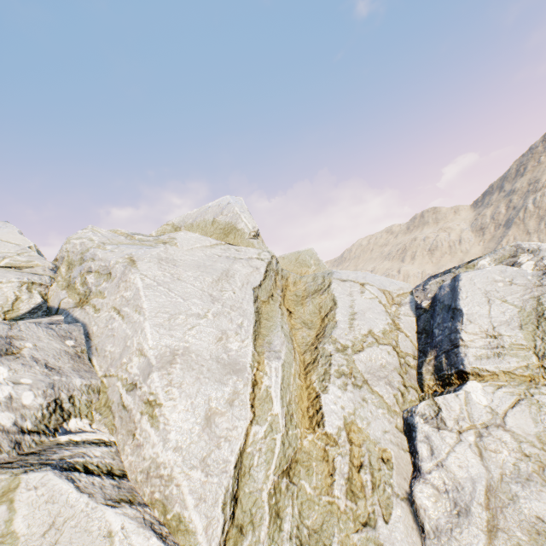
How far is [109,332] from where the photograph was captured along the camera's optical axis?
609cm

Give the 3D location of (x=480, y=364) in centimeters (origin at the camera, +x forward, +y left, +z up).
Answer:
(590, -449, -198)

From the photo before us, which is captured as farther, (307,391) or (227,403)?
(307,391)

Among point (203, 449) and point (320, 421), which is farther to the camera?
point (320, 421)

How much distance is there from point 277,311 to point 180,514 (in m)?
5.11

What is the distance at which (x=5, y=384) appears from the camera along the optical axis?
4770mm

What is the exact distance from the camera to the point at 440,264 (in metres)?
71.6

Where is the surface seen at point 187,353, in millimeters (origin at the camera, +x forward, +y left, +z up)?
(5527, 1736, -1632)

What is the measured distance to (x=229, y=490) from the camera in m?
4.11

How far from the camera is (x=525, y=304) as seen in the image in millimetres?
6367

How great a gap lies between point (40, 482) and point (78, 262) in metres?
6.20

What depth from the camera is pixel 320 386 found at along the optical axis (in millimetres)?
6324

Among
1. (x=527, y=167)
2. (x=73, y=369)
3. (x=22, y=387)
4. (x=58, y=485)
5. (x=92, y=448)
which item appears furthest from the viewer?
(x=527, y=167)

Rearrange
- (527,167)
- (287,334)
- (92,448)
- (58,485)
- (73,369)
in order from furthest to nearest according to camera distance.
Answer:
(527,167) > (287,334) > (73,369) > (92,448) > (58,485)

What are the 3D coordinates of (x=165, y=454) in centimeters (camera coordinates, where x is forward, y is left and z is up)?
(416, 163, -277)

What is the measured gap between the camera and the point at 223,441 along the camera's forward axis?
454cm

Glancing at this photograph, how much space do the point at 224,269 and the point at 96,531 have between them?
227 inches

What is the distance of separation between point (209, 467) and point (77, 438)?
2.37 meters

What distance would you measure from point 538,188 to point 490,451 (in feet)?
272

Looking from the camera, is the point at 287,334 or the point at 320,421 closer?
the point at 320,421

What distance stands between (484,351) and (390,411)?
246 cm

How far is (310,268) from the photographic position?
615 inches

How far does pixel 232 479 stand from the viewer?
4.23m
